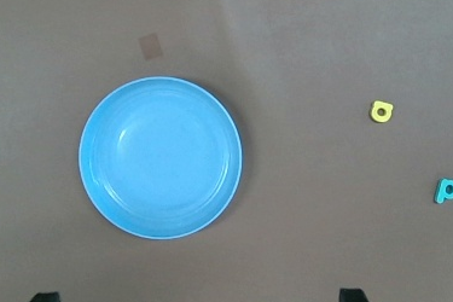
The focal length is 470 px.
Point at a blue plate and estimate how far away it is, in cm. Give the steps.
Position in the image: (160, 154)
Edges: (79, 158), (240, 158)
Apparent span = 240 − 79 = 161 px
Actual span ≈ 19.6 cm
Distance from the camera = focal length × actual span ÷ apparent span = 470 × 19.6 ÷ 161 = 57.2 cm
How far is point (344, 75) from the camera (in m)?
0.59
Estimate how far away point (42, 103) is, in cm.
58.6
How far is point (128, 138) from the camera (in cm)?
58.4
